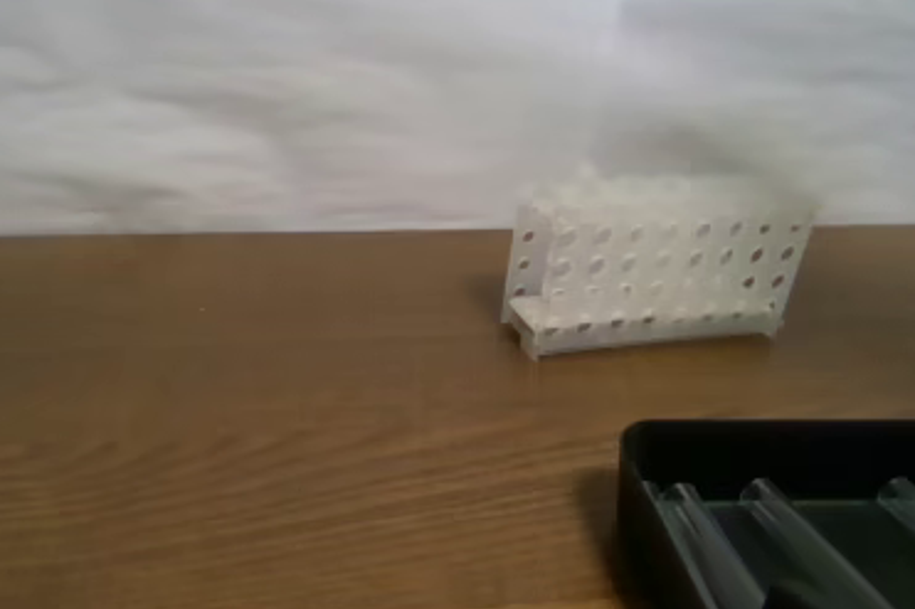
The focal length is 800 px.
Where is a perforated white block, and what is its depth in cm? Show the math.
Position in the image: (657, 260)
Opposite edges: (509, 266), (797, 266)
Size in the image = 797 − 509 = 288 px
Actual size ≈ 18.2 cm
Distance = focal length × actual size / size in the image = 800 × 18.2 / 288 = 50.6 cm
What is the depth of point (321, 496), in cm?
37.2
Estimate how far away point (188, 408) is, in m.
0.426
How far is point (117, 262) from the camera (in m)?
0.575
